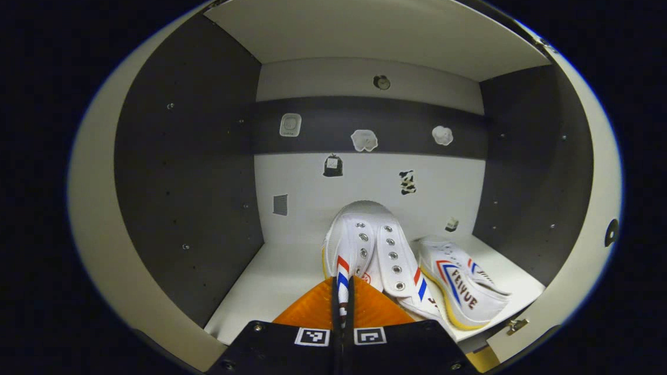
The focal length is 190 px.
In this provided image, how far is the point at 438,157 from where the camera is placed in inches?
14.22

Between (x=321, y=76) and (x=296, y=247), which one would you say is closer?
(x=321, y=76)

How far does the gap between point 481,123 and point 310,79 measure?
41.4 centimetres

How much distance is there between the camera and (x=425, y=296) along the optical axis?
0.113 meters

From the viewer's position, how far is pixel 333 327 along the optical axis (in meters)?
0.066

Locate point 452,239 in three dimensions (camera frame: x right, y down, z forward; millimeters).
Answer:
(299, 147, 383)

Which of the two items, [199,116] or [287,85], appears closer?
[199,116]

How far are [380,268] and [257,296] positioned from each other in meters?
0.185

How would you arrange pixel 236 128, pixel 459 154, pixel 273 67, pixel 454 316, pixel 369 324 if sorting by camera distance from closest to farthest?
pixel 369 324, pixel 454 316, pixel 236 128, pixel 273 67, pixel 459 154

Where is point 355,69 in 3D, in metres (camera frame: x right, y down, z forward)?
(0.041, -0.280, 0.316)

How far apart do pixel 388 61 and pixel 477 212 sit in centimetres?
46.3

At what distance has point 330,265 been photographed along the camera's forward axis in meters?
0.145

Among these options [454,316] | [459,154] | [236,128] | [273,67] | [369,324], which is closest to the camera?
[369,324]

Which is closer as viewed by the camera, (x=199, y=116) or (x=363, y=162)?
(x=199, y=116)

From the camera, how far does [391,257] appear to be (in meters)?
0.158

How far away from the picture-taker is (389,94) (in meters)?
0.330

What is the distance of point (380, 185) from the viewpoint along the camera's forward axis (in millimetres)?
379

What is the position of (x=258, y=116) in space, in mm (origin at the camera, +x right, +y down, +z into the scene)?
(-154, -166, 335)

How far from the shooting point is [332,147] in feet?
1.181

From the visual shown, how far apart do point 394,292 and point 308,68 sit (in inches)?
17.22

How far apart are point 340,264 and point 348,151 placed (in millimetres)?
272

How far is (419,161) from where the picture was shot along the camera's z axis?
36.5 cm

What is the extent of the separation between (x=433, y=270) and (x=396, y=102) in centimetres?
35.6
